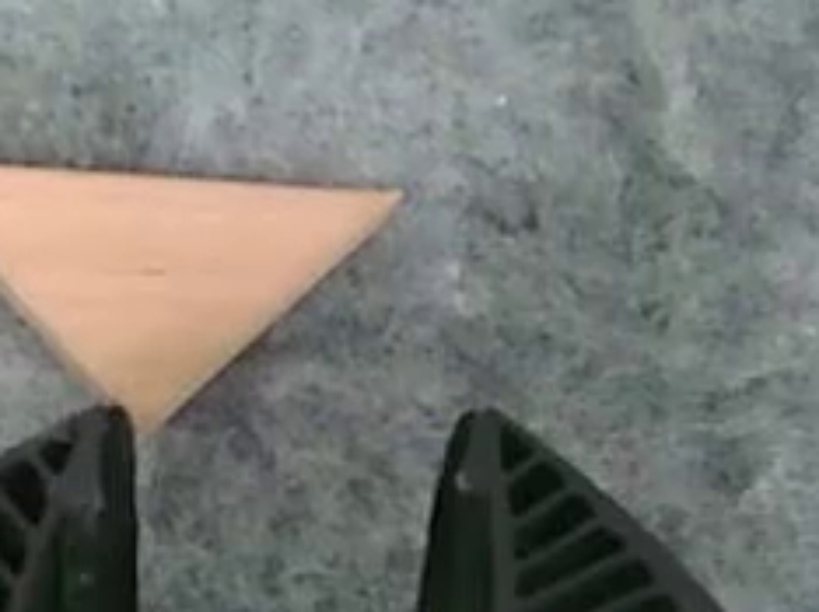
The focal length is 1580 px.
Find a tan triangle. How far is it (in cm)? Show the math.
Position in the image: (145, 278)
Endpoints: (135, 420), (150, 176)
Apparent size = √((150 - 135)² + (420 - 176)²) = 244 px
Real size ≈ 2.3 cm
Depth = focal length · real size / apparent size = 1580 · 2.3 / 244 = 14.9 cm
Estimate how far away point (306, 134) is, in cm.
16.4
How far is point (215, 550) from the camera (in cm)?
15.4
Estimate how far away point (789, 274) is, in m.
0.169
